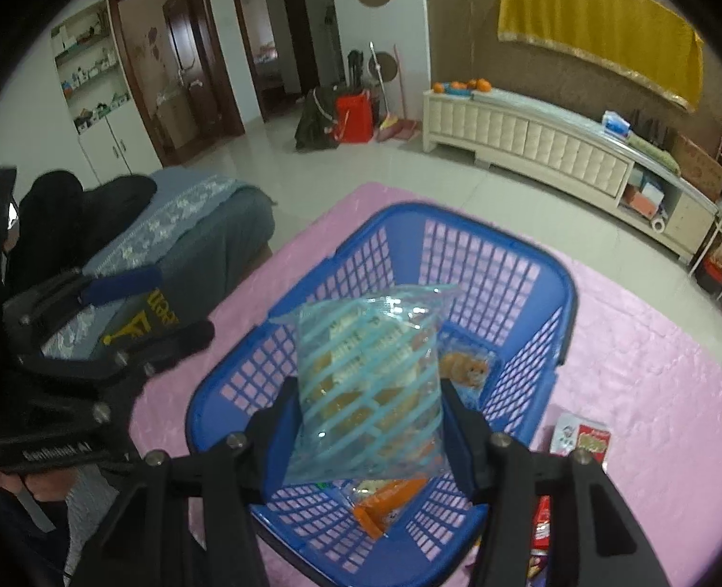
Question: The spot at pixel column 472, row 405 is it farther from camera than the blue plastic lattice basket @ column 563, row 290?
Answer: Yes

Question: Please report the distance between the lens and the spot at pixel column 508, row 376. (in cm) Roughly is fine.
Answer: Roughly 21 centimeters

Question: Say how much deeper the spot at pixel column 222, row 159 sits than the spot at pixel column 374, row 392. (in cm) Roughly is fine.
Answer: Roughly 173 centimeters

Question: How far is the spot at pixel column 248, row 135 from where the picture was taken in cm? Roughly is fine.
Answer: Roughly 208 centimeters

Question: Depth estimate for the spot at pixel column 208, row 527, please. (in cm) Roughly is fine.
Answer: Roughly 4 centimeters

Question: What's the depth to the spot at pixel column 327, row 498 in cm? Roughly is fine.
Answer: Roughly 18 centimeters

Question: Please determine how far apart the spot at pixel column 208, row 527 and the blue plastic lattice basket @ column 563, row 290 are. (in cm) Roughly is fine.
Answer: Roughly 22 centimeters

